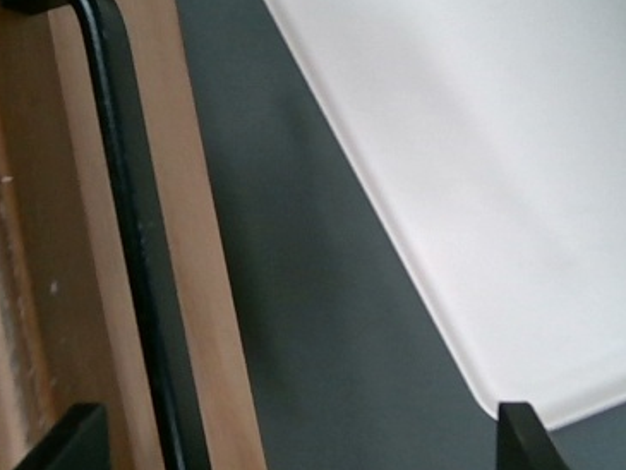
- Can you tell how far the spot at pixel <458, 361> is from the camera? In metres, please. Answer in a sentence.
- The spot at pixel <458, 361> sits about 0.406 meters away.
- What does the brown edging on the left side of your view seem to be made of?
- It looks like wood.
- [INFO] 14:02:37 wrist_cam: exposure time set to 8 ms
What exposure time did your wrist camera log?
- 8 ms
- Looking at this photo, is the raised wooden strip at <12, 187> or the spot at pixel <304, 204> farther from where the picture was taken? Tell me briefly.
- The spot at pixel <304, 204>, by depth.
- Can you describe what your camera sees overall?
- I'm looking down at a dark grey surface with part of a pale, round-cornered tray on the right. On the left there is brown, wood-like edging with a long black bar running along it. The dark tips of my gripper show at the bottom of the view.
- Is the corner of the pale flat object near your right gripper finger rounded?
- Yes, it's rounded.
